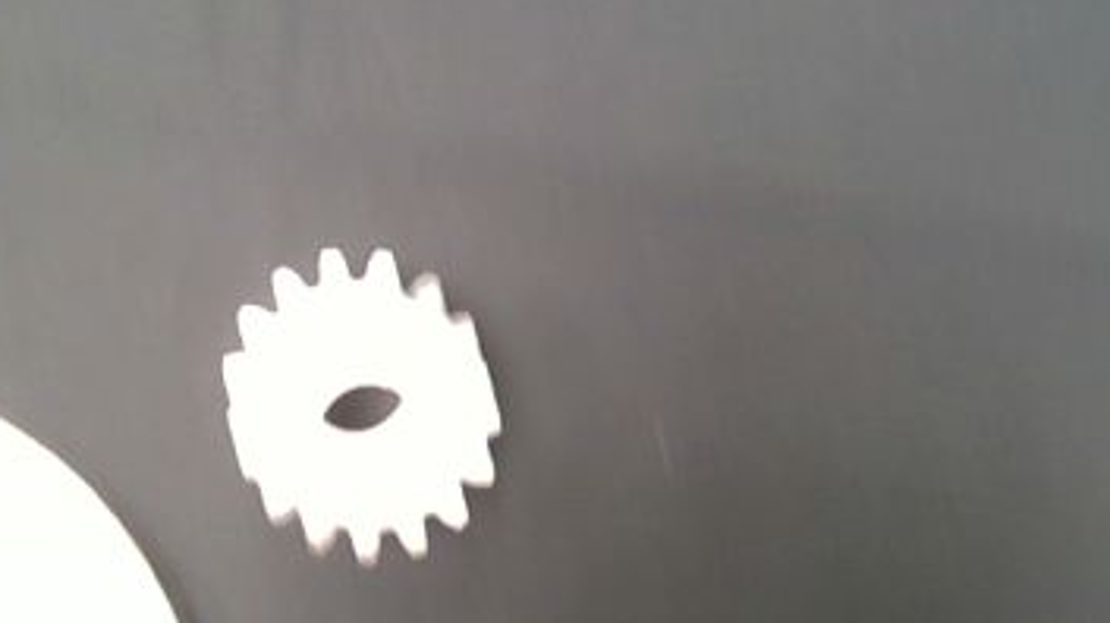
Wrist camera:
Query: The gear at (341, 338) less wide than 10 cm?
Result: Yes.
